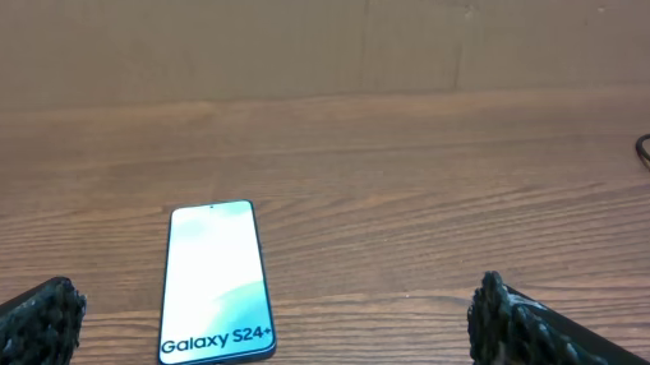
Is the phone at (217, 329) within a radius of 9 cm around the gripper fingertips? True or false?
False.
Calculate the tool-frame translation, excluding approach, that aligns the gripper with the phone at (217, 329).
Left 4.1 cm, down 14.9 cm.
